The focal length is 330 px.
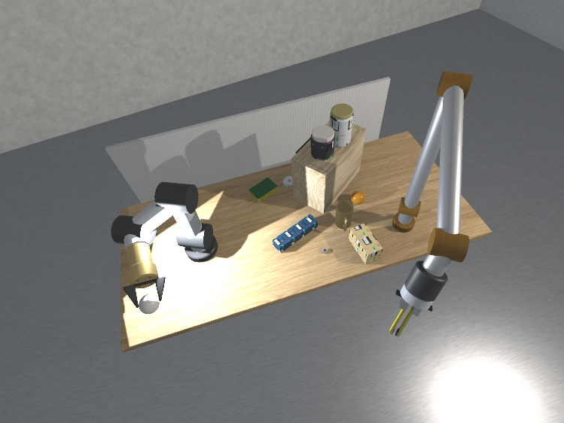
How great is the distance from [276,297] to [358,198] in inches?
20.45

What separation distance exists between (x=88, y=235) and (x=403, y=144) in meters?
2.197

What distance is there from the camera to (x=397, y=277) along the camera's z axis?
202.6 cm

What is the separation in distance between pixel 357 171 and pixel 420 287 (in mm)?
813

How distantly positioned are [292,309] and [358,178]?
913mm

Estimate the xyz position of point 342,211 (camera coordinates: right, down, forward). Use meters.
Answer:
(0.243, -0.002, 1.333)

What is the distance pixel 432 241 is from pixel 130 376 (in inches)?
70.23

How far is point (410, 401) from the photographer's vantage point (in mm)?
1639

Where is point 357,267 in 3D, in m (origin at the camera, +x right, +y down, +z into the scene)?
(0.278, 0.207, 1.222)

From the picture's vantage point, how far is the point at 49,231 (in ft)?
8.018

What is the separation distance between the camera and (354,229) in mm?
1235

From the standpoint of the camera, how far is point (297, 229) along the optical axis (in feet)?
4.250

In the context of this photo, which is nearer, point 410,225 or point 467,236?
point 467,236

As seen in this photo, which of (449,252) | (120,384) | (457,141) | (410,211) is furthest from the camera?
(120,384)

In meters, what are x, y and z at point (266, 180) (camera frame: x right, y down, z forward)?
(-0.070, -0.139, 1.469)

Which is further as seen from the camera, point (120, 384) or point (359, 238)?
point (120, 384)

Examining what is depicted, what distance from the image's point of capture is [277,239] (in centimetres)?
127.4

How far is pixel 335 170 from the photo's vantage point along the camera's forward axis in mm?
1242

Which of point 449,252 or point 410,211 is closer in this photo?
point 449,252

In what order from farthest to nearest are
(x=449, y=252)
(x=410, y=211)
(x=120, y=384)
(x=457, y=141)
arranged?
(x=120, y=384) → (x=410, y=211) → (x=457, y=141) → (x=449, y=252)

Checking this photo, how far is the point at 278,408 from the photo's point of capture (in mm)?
1665

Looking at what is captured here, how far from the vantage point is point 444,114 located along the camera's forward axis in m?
0.818

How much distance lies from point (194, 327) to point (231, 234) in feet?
1.249
